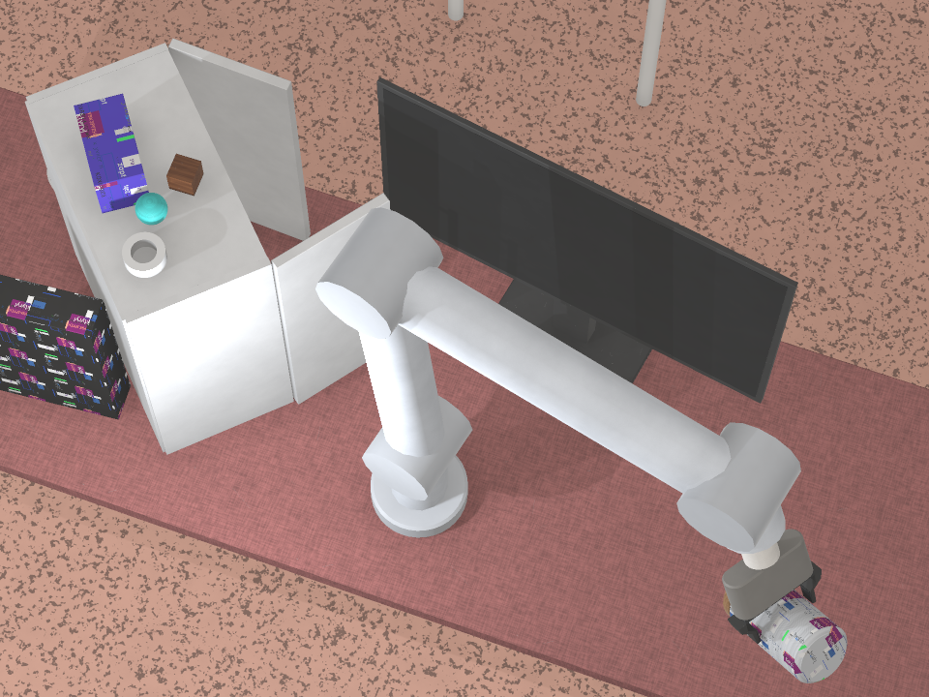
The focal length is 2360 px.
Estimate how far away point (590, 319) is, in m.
3.22
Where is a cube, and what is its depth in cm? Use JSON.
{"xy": [185, 174], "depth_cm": 288.1}
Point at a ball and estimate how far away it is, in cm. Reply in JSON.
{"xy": [151, 208], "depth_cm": 285.6}
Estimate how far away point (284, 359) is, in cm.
312.6
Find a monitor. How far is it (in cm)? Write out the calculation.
Pixel: (582, 251)
Endpoints: (382, 169), (773, 361)
Apparent size = √((773 − 382)² + (361 − 169)²) = 436 px
Actual size ≈ 57.5 cm
Depth = focal length × actual size ÷ apparent size = 2360 × 57.5 ÷ 436 = 311.2 cm
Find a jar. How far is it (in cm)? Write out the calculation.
Pixel: (799, 637)
Endpoints: (768, 609), (836, 668)
Apparent size = √((836 − 768)² + (668 − 609)²) = 90 px
Actual size ≈ 10.4 cm
Depth = focal length × actual size ÷ apparent size = 2360 × 10.4 ÷ 90 = 272.7 cm
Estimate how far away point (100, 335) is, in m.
3.04
